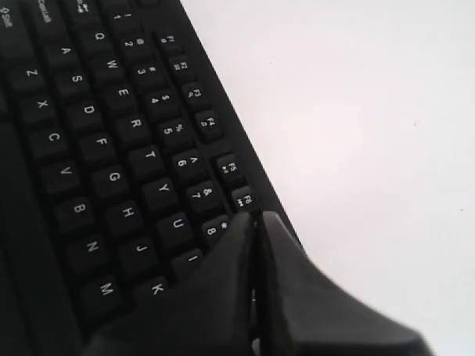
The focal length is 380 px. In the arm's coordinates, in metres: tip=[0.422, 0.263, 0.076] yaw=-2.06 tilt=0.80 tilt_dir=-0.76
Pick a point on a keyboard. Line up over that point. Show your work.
Keyboard: at (129, 166)
Spot straight below the gripper: (201, 282)
Error right in the picture ≈ -0.043 m
Error up in the picture ≈ 0.052 m
Picture right, in the arm's axes = (cos(yaw), sin(yaw)) = (cos(-2.06), sin(-2.06)) = (-0.470, -0.883)
Picture up, in the arm's axes = (-sin(yaw), cos(yaw)) = (0.883, -0.470)
Move = error right × picture right + error up × picture up = -0.043 × (-0.470, -0.883) + 0.052 × (0.883, -0.470) = (0.066, 0.014) m
Target = tip + move = (0.422, 0.263) + (0.066, 0.014) = (0.488, 0.277) m
Length of the move = √(0.066² + 0.014²) = 0.067 m
Lined up already (within 0.02 m)? 0.067 ≥ 0.02, so no
